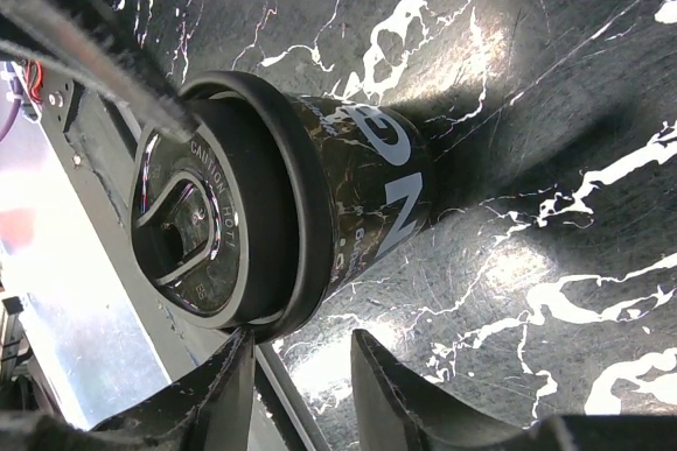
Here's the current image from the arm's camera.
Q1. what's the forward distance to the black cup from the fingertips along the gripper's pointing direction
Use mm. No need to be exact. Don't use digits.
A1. nineteen millimetres

